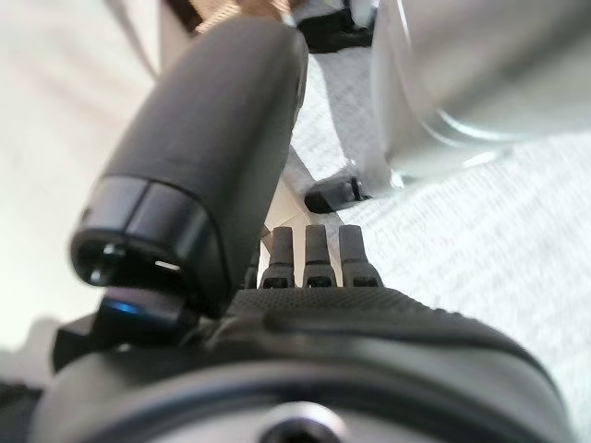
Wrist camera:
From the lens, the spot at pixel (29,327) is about 270 mm away.
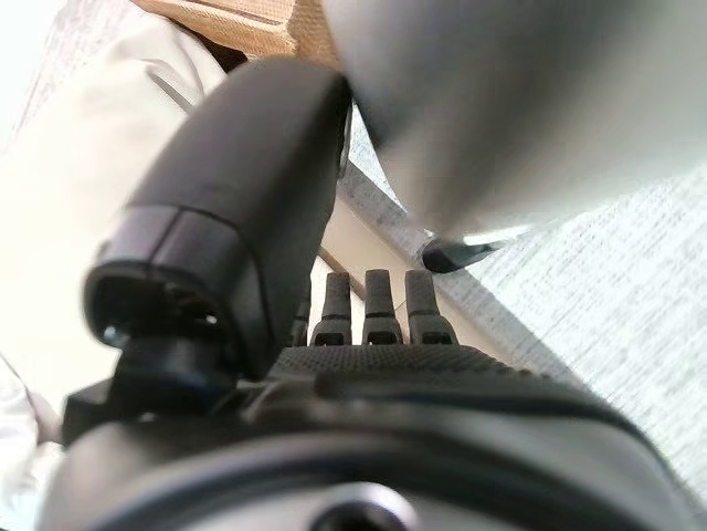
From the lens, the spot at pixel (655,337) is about 554 mm away.
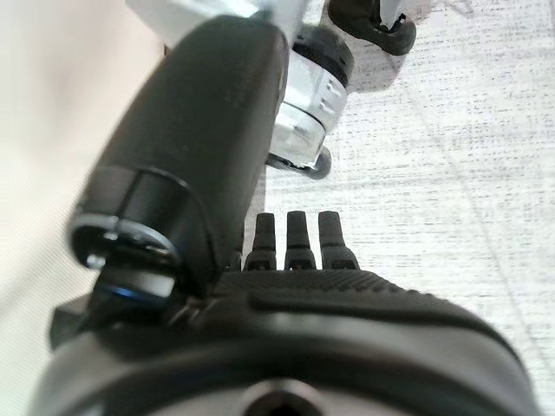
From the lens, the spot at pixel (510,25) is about 550 mm away.
